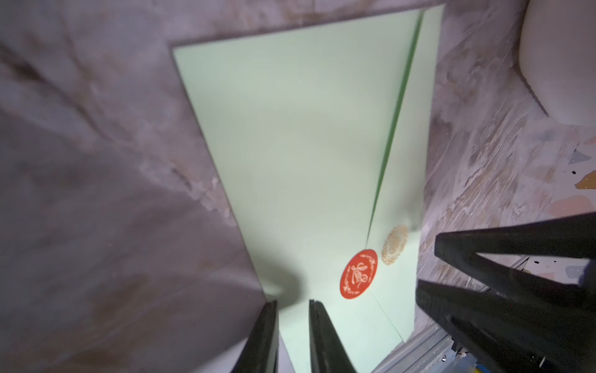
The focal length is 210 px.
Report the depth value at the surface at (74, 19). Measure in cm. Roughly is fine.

4 cm, roughly.

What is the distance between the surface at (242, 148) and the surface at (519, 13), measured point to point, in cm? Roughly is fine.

The distance is about 20 cm.

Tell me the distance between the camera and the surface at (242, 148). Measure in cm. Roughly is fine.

It's about 7 cm away.

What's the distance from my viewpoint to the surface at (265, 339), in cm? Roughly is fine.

7 cm, roughly.

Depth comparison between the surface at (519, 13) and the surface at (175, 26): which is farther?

The surface at (519, 13) is further.

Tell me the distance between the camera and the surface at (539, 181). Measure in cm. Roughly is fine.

Somewhere near 31 cm.

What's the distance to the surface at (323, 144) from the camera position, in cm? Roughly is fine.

Somewhere near 8 cm.

